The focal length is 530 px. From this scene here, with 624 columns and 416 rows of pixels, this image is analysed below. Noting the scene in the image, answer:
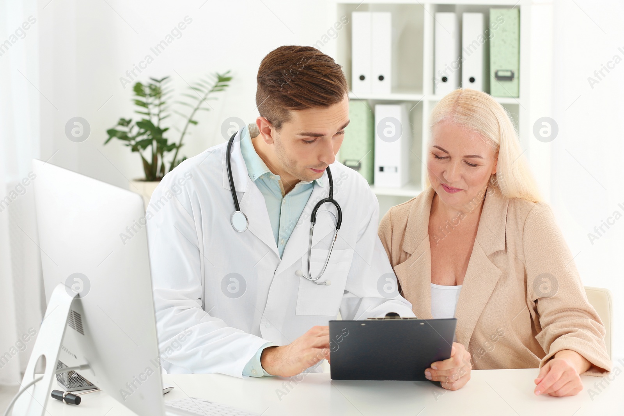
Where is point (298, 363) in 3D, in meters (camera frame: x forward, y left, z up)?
(1.21, 0.03, -0.36)

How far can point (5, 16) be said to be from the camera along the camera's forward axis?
2572 millimetres

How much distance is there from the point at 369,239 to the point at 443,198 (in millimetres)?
270

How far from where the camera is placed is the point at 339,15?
8.71 feet

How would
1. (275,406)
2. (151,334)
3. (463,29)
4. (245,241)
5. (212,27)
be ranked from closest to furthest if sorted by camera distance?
1. (151,334)
2. (275,406)
3. (245,241)
4. (463,29)
5. (212,27)

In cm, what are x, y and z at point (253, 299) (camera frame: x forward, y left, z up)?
(157, 17, -27)

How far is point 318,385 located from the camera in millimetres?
1231

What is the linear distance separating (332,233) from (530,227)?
1.96ft

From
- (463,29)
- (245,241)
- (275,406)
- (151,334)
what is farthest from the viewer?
(463,29)

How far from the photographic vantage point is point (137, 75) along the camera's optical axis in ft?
10.4

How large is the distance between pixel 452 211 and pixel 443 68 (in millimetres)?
1106

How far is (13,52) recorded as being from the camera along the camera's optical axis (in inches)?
103

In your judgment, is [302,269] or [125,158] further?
[125,158]

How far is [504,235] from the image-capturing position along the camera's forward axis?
1634 millimetres

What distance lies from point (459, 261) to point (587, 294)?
0.39 meters

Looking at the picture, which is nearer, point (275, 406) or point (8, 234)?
point (275, 406)

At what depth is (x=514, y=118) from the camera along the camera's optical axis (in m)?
2.56

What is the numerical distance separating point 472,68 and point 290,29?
1.10 metres

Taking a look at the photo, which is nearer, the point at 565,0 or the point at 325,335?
the point at 325,335

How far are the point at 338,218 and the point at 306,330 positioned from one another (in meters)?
0.36

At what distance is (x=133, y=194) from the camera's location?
31.3 inches

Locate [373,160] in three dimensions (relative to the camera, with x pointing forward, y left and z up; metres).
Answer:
(2.77, -0.32, 0.25)

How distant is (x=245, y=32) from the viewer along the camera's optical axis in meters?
3.11
